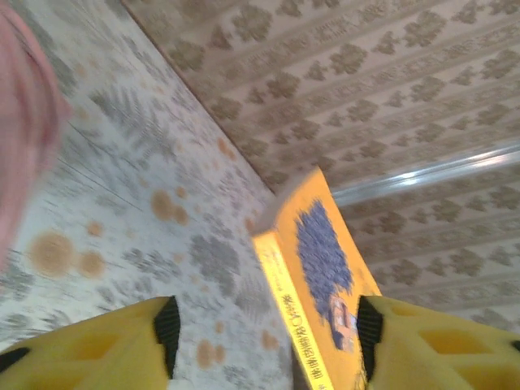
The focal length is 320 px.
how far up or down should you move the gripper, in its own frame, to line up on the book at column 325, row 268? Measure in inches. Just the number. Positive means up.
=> -3.2
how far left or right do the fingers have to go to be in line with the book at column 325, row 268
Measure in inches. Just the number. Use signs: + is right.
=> +1.7
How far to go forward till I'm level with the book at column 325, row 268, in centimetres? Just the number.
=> 11.9
